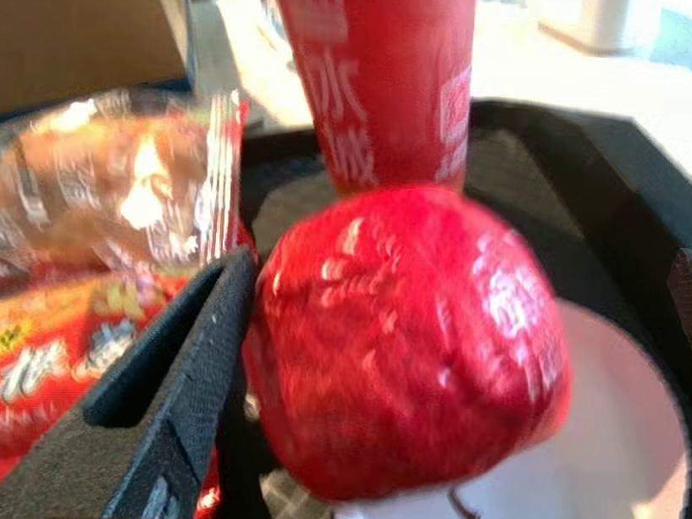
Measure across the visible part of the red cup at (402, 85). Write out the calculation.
Physical size ≈ 6.2 cm
Opposite edges: (302, 85), (470, 85)
Apparent size = 470 − 302 = 168 px
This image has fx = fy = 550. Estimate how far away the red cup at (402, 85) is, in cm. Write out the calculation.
Depth = focal length × physical size / apparent size = 550 × 6.2 / 168 = 20.3 cm
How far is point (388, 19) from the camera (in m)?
0.17
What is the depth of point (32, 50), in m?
0.28
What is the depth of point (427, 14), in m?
0.18
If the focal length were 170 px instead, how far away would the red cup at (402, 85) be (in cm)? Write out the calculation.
Depth = focal length × physical size / apparent size = 170 × 6.2 / 168 = 6.3 cm
